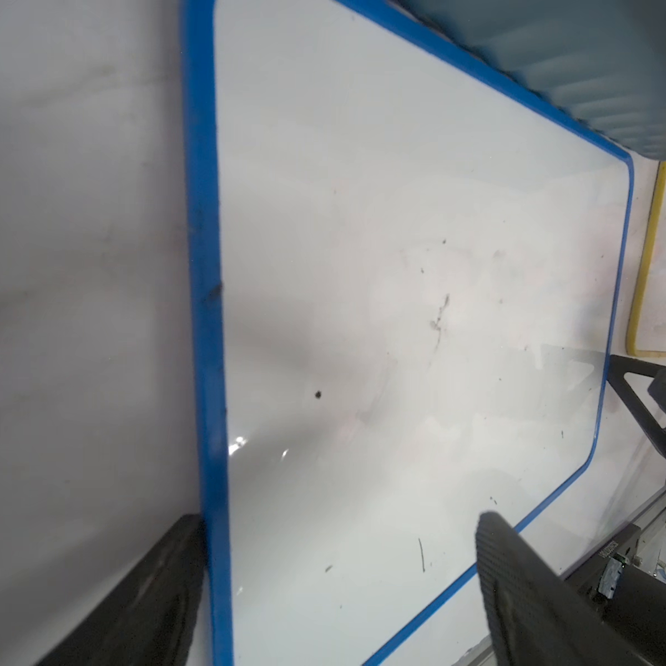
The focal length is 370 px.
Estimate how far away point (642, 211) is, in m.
0.289
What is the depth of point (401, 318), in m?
0.139
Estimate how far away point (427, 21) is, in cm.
12.3
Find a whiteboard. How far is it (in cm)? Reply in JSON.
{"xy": [392, 287], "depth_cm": 13.3}
